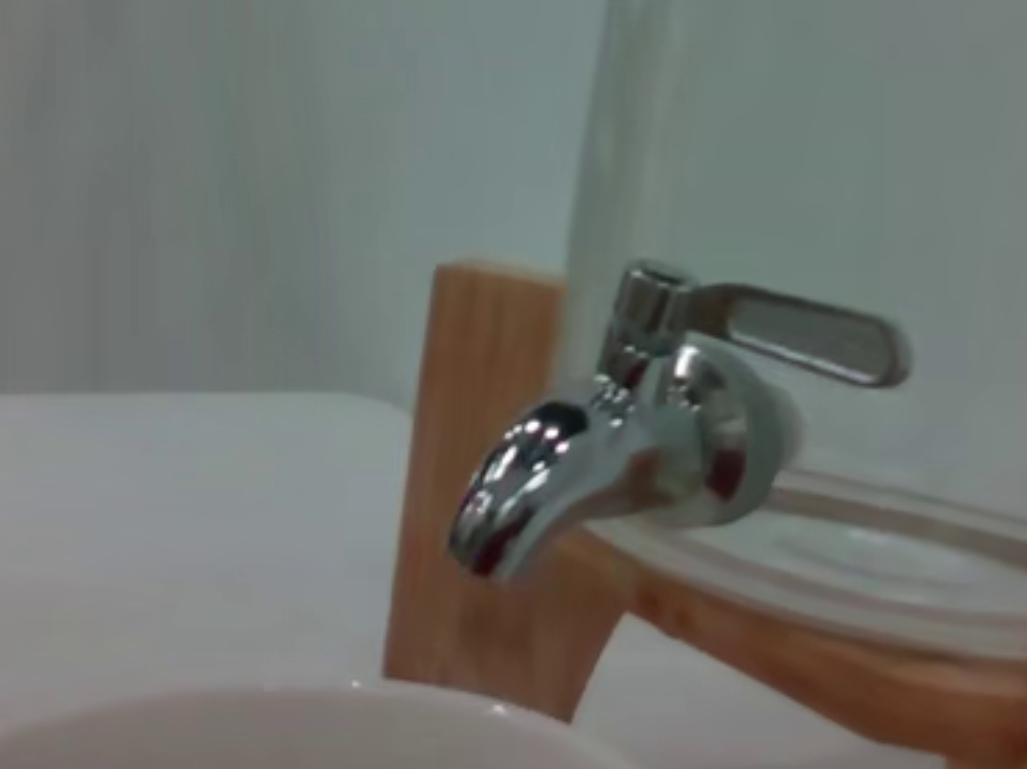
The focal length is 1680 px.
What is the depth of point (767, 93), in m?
0.31
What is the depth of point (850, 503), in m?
0.32
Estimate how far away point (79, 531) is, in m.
0.63
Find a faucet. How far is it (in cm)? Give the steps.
Pixel: (675, 431)
Endpoints: (480, 574), (795, 297)
Size in the image = √((795 - 480)² + (574 - 297)²) = 419 px
Physical size ≈ 7.7 cm
Distance from the camera = focal length · physical size / size in the image = 1680 · 7.7 / 419 = 30.9 cm
